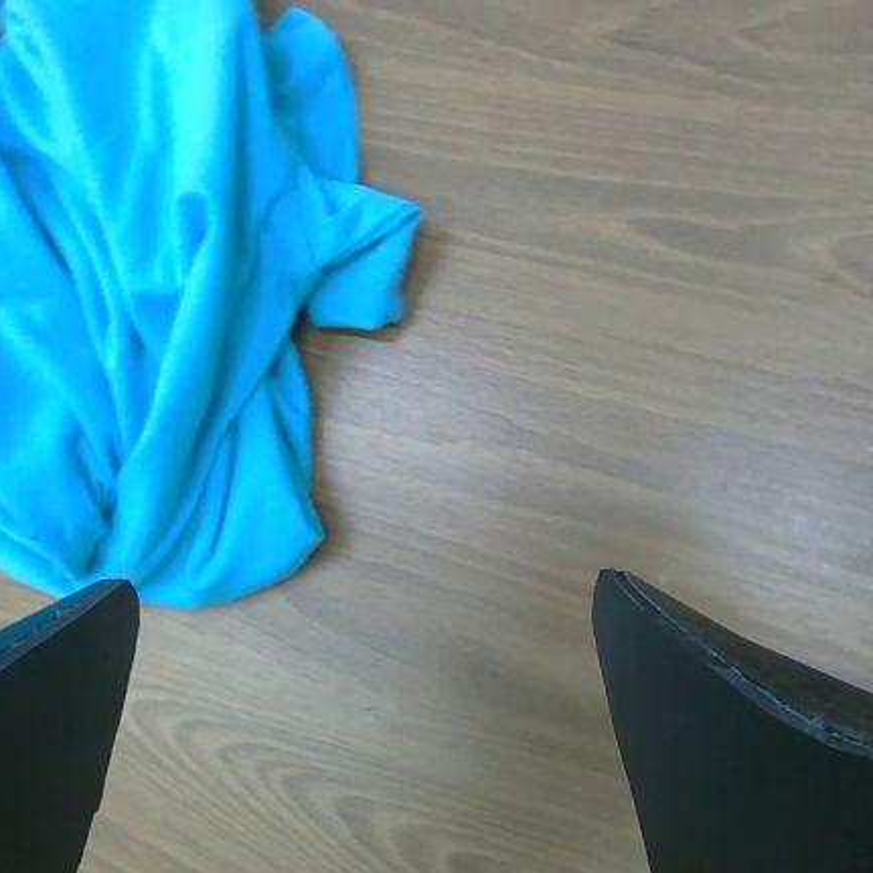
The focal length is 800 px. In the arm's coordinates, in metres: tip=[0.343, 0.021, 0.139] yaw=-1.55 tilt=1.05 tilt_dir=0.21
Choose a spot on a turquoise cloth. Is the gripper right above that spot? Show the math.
Turquoise cloth: pixel (118, 187)
Spot straight below the gripper: (490, 598)
Error right in the image ≈ -0.098 m
Error up in the image ≈ 0.127 m
Image right, in the arm's axes = (cos(yaw), sin(yaw)) = (cos(-1.55), sin(-1.55)) = (0.021, -1.000)
Image up, in the arm's axes = (-sin(yaw), cos(yaw)) = (1.000, 0.021)
Move = error right * image right + error up * image up = -0.098 * (0.021, -1.000) + 0.127 * (1.000, 0.021) = (0.125, 0.101) m
Target = tip + move = (0.343, 0.021) + (0.125, 0.101) = (0.468, 0.122) m
Distance to move = sqrt(0.125^2 + 0.101^2) = 0.161 m
Lined up (within 0.02 m)? 0.161 >= 0.02, so no
